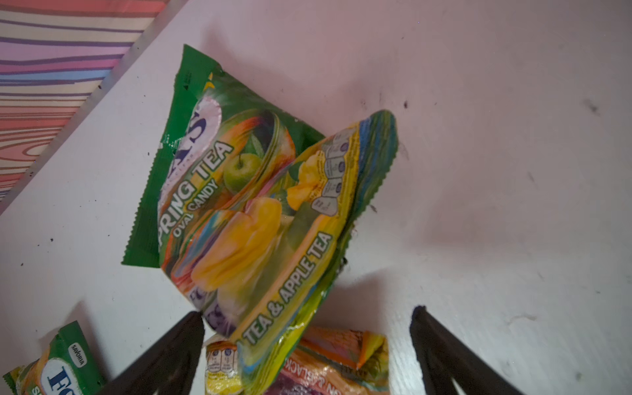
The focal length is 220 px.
left or right from the gripper to the green packet seen at (245,204): left
Vertical direction from the gripper's centerline to the green packet seen at (245,204) in wrist view: up
camera-to-green packet seen at (245,204) distance (centimetres): 11
